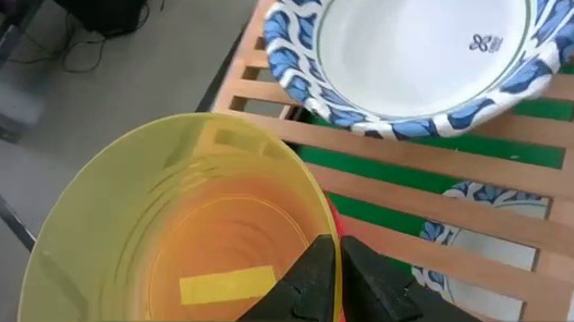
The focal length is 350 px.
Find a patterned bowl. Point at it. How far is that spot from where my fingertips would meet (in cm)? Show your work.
Where the fingertips would meet: at (337, 250), depth ≈ 11.0 cm
Patterned bowl: at (406, 63), depth ≈ 22.6 cm
Ahead = object depth - fingertip depth = 22.6 - 11.0 = 11.6 cm
Right of the fingertips ≈ 5.5 cm
Down from the fingertips ≈ -10.0 cm
Straight-line distance = sqrt(ahead^2 + right^2 + down^2) = sqrt(11.6^2 + 5.5^2 + (-10.0)^2) = 16.3 cm
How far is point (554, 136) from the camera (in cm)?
18.2
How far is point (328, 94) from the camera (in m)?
0.218
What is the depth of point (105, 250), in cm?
15.6
